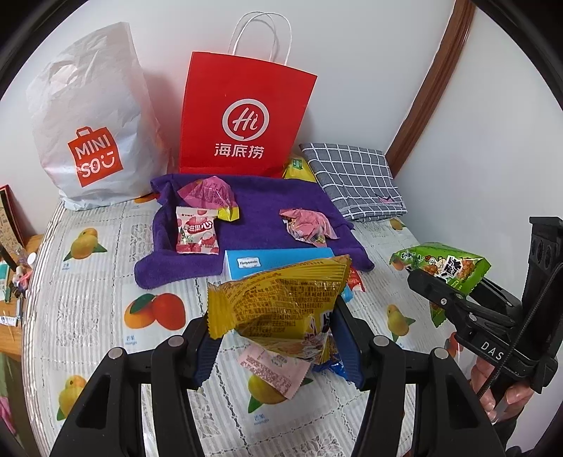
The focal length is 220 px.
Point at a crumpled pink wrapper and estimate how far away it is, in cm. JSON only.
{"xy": [306, 225], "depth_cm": 36.4}
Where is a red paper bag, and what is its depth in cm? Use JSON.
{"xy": [243, 116], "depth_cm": 32.9}
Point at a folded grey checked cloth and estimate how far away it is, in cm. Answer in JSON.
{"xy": [355, 179], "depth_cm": 55.4}
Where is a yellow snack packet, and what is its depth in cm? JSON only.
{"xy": [278, 306], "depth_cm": 8.8}
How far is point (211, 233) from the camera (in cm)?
31.3
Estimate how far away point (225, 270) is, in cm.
26.7
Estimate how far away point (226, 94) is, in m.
0.286
